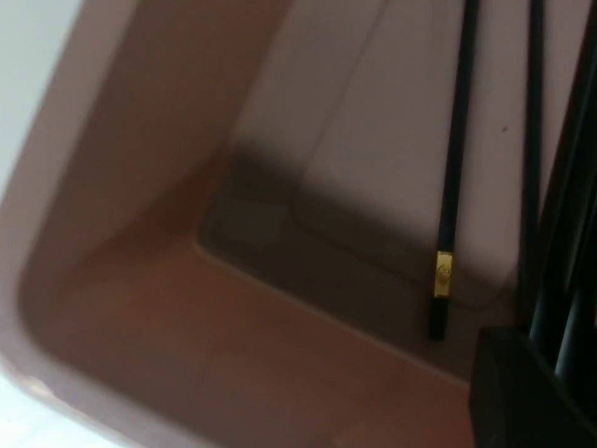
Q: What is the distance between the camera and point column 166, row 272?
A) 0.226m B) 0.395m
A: A)
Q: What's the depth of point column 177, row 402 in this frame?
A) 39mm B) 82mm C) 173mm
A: C)
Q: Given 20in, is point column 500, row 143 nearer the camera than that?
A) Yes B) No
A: A)
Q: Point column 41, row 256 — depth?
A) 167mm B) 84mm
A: A)
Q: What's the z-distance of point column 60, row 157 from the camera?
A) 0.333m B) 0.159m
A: B)
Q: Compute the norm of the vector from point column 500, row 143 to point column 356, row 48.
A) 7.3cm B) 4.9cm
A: A)
